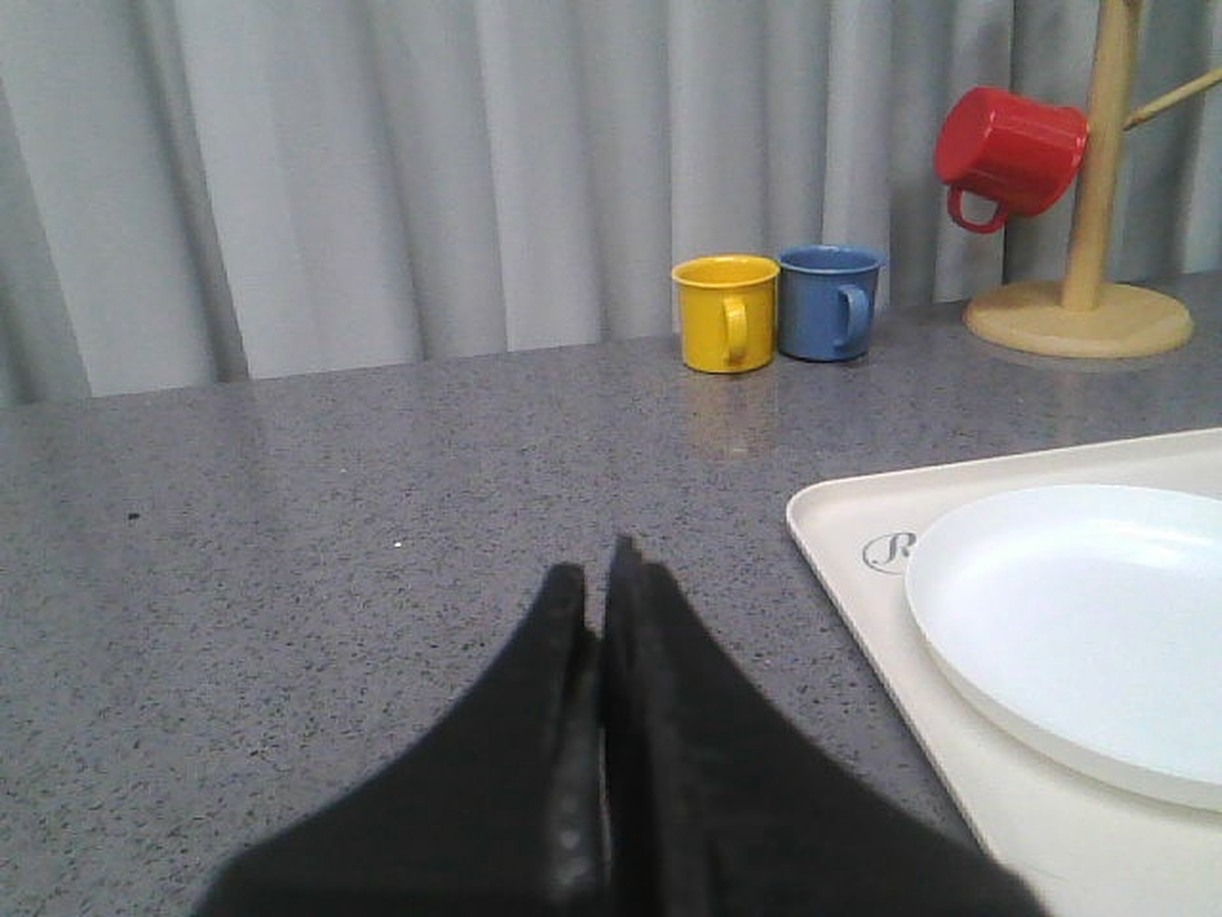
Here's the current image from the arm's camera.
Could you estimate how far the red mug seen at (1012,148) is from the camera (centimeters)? 61.3 cm
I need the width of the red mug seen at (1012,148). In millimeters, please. 90 mm
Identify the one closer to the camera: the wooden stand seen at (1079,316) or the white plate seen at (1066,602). the white plate
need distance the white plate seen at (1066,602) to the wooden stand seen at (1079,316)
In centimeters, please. 36.9 cm
